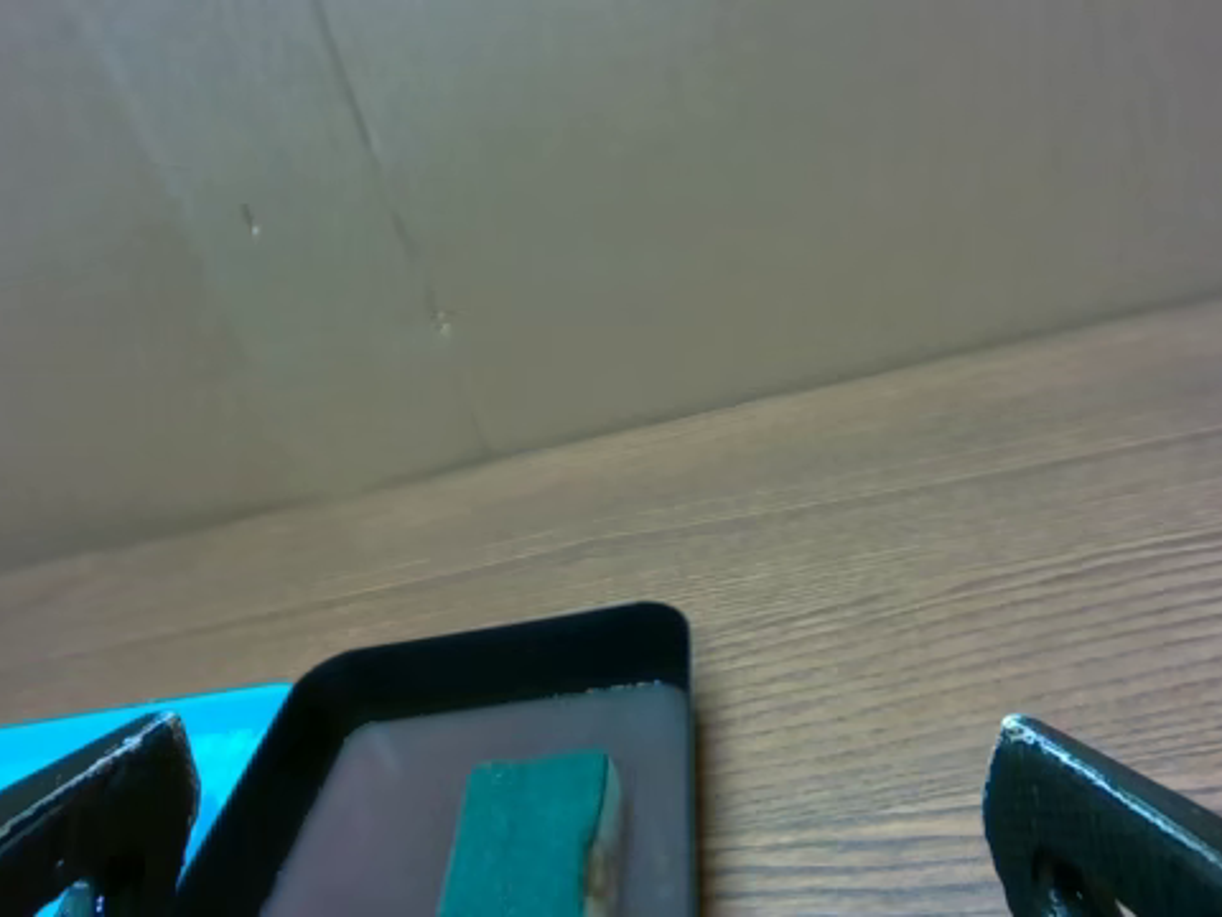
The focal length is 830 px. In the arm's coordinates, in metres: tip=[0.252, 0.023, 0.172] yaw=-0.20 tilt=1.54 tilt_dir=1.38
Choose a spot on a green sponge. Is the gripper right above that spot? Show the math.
Green sponge: pixel (538, 824)
Going straight down, the gripper lands: below the picture
Error right in the picture: about -0.063 m
Error up in the picture: about 0.132 m
Picture right, in the arm's axes = (cos(yaw), sin(yaw)) = (cos(-0.20), sin(-0.20)) = (0.980, -0.199)
Picture up, in the arm's axes = (-sin(yaw), cos(yaw)) = (0.199, 0.980)
Move = error right * picture right + error up * picture up = -0.063 * (0.980, -0.199) + 0.132 * (0.199, 0.980) = (-0.035, 0.142) m
New position = tip + move = (0.252, 0.023) + (-0.035, 0.142) = (0.217, 0.165) m
Length of the move = sqrt((-0.035)^2 + 0.142^2) = 0.146 m
Lined up (within 0.02 m)? 0.146 >= 0.02, so no
